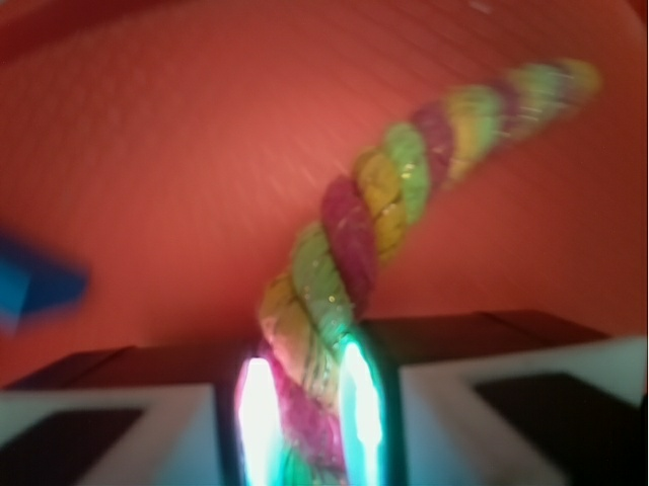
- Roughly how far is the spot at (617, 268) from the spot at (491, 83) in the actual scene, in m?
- 0.083m
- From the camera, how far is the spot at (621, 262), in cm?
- 11.4cm
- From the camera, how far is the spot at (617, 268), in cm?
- 11.4cm
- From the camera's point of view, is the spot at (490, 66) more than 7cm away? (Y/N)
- Y
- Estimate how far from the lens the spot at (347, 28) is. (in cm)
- 10.4cm
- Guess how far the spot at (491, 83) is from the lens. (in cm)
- 10.5cm
